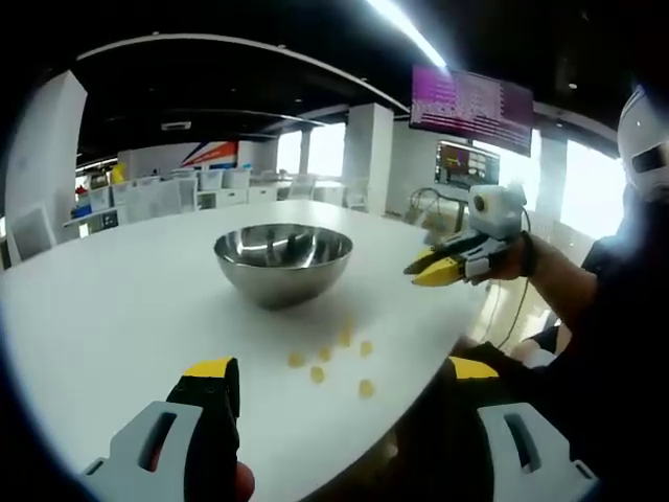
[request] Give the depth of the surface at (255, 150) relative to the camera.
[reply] Approximately 6031 mm.
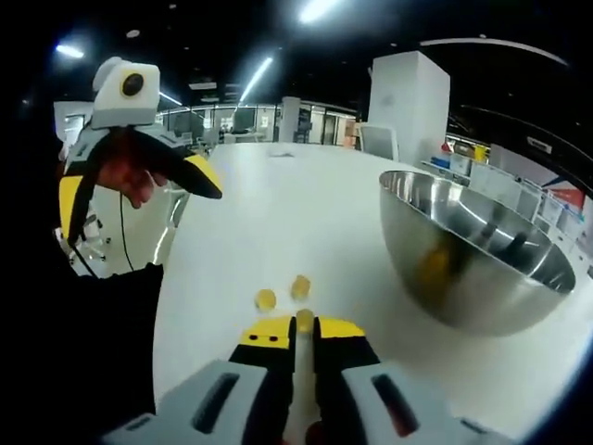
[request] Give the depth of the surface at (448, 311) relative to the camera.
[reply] Approximately 73 mm.
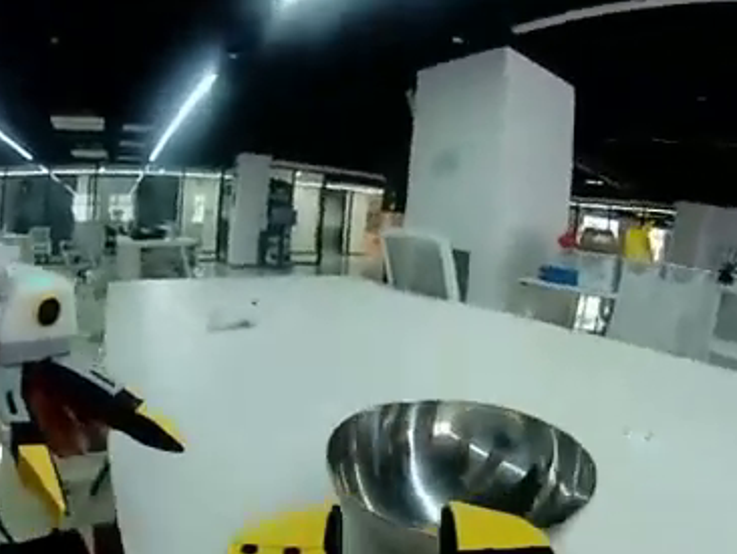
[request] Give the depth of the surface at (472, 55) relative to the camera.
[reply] Approximately 3209 mm.
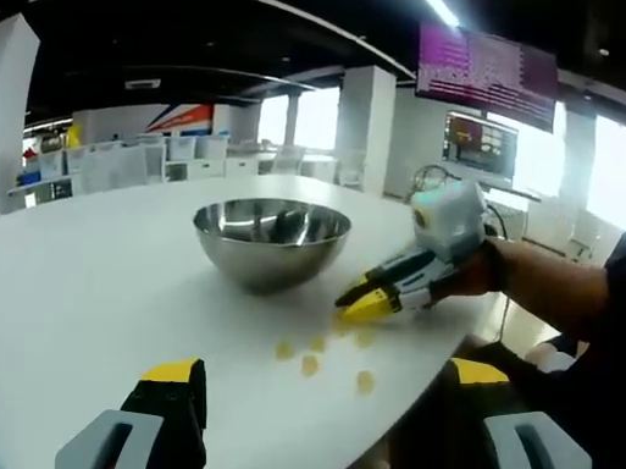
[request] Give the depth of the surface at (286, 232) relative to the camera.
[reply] Approximately 378 mm.
